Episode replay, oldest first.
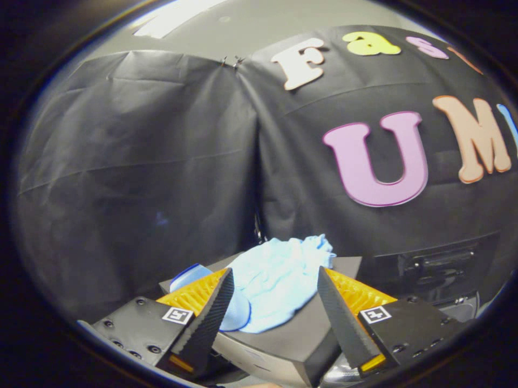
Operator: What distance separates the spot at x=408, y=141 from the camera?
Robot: 32.8 centimeters
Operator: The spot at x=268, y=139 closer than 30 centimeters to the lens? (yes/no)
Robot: No
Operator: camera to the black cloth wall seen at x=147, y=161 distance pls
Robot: 39.0 centimeters
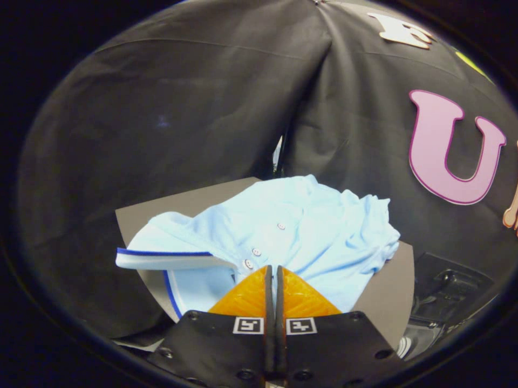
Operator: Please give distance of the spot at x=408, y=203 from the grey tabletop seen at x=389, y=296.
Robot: 34.2 centimeters
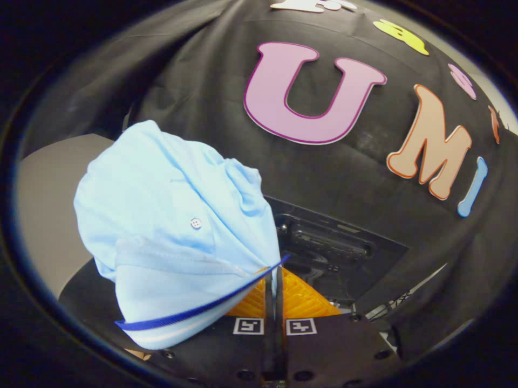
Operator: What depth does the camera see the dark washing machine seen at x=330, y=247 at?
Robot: 22.9 centimeters
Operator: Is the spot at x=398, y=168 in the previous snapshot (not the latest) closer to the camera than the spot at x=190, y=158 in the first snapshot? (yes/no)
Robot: Yes
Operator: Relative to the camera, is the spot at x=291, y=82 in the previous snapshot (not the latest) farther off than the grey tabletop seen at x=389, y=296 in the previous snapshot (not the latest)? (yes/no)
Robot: Yes
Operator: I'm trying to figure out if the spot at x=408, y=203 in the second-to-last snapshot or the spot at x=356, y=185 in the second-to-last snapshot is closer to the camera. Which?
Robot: The spot at x=408, y=203 in the second-to-last snapshot
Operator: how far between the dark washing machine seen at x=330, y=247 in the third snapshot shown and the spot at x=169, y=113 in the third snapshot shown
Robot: 52.9 centimeters
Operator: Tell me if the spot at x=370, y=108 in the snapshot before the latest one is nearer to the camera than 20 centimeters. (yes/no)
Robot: No
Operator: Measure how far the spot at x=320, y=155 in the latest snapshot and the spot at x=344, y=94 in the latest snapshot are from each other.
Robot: 17.8 centimeters
